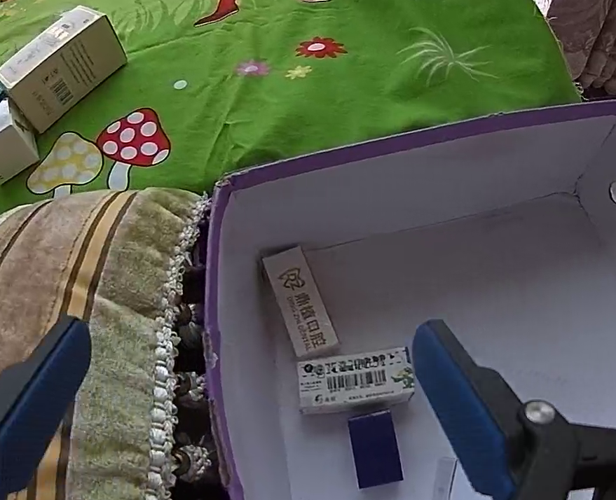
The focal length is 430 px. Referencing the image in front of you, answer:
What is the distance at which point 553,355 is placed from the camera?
0.28 meters

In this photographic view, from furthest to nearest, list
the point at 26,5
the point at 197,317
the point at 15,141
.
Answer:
the point at 26,5 → the point at 15,141 → the point at 197,317

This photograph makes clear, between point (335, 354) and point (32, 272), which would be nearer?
point (32, 272)

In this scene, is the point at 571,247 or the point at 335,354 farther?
the point at 571,247

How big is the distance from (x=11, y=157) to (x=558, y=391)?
1.417ft

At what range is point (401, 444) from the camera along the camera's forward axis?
0.863ft

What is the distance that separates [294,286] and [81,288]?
0.549ft

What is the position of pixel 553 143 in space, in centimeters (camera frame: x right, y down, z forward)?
(17.7, -6.9, 26.4)

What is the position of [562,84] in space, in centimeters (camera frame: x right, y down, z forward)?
(18.9, -11.2, 25.7)

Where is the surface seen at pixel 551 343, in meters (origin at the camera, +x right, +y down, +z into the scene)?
(0.184, 0.074, 0.284)

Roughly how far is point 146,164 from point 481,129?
0.21m

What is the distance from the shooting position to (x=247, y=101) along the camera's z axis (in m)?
0.27

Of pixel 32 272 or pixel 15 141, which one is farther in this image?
pixel 15 141

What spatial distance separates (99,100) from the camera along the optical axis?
29.0 centimetres

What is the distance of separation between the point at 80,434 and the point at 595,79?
1200 millimetres

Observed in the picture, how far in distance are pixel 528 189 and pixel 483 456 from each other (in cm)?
29.5

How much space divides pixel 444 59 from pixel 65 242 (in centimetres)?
25.0

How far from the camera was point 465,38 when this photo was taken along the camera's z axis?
279 mm

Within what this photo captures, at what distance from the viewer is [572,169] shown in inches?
11.92

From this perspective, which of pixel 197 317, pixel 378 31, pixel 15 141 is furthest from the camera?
pixel 378 31

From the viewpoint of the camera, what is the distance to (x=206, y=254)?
0.698 ft

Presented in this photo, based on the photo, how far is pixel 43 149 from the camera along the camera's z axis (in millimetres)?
273

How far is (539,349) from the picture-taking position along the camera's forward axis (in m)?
0.28
